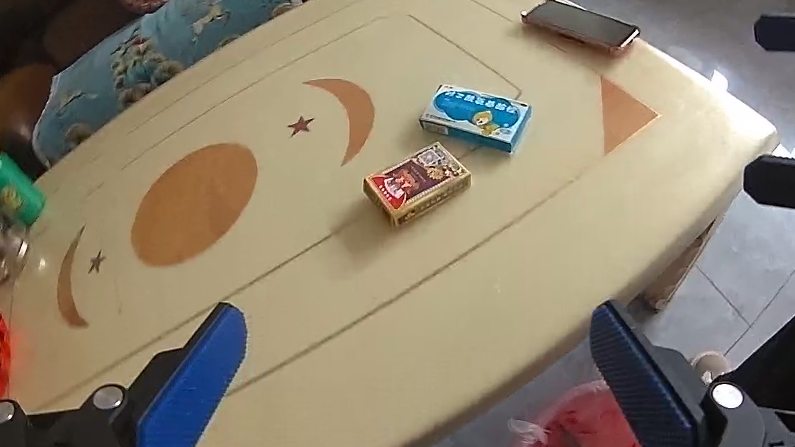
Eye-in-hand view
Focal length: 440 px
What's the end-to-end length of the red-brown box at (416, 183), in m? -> It measures roughly 0.094 m.
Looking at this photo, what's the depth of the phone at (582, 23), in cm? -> I'd estimate 55.6 cm.
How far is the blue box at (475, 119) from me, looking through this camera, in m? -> It's roughly 0.468 m from the lens.
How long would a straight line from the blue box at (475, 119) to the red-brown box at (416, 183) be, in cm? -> Around 10.4 cm, point to point.
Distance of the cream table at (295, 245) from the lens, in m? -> About 0.438 m.
